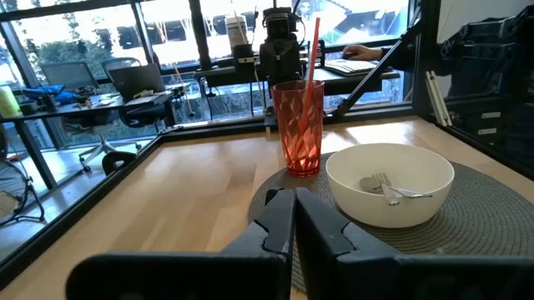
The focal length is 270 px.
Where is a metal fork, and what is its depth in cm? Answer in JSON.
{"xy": [394, 202], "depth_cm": 28.1}
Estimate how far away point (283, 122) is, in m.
0.453
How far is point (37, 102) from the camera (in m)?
2.004
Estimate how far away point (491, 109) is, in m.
0.693
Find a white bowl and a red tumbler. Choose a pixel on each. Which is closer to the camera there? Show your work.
White bowl: pixel (420, 172), depth ≈ 37.7 cm
Red tumbler: pixel (301, 141), depth ≈ 45.4 cm
Depths: 37.7 < 45.4
Answer: white bowl
